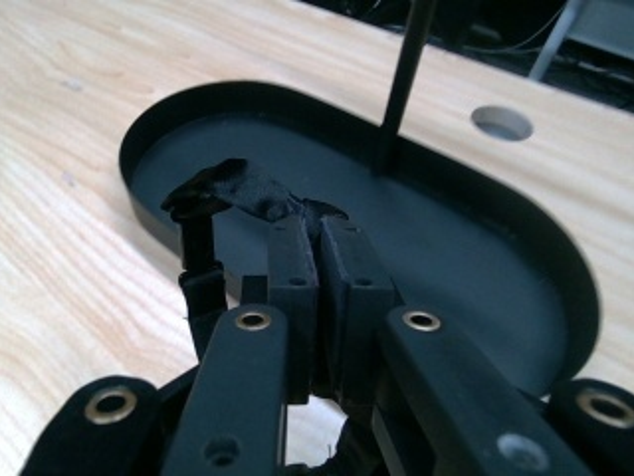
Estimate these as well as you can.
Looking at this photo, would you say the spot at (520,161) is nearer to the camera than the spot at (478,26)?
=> Yes.
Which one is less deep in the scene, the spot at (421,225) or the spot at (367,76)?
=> The spot at (421,225).
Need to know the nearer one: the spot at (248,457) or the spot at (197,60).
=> The spot at (248,457).
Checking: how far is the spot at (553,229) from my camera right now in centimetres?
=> 25.3 centimeters.
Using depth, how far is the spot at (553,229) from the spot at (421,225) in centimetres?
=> 7.3 centimeters.
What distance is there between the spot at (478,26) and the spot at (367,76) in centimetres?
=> 176.5 centimeters.
